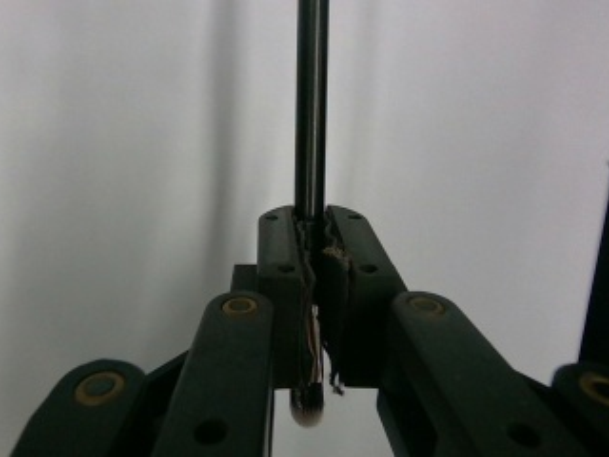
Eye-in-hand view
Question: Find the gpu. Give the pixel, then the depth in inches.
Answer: I can't tell, because I don't see any gpu.

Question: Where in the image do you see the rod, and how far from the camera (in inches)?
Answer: (311, 105), 3.5 inches

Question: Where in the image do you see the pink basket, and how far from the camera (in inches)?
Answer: I can't see the pink basket here.

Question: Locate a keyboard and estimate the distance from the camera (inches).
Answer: This photo doesn't show any keyboard.

